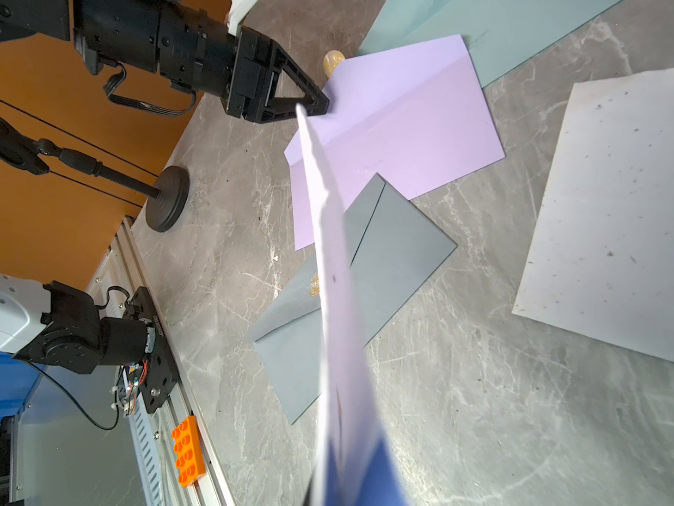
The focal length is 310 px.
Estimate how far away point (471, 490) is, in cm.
21.0
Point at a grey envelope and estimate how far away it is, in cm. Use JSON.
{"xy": [399, 245], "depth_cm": 28.3}
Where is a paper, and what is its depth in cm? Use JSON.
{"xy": [405, 126], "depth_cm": 31.0}
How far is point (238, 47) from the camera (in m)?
0.258
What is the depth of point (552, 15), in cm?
25.5
